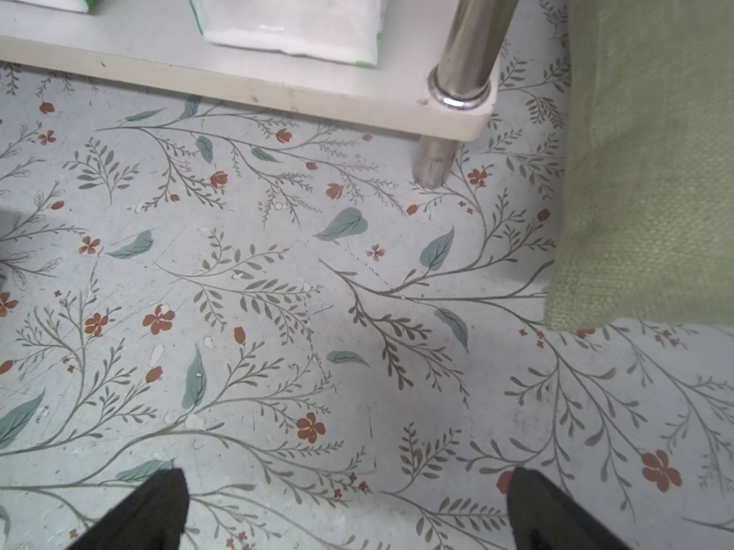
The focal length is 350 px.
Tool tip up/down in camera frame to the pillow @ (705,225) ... up
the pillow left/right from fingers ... 12.3 cm right
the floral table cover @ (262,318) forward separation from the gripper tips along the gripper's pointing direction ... 11.5 cm
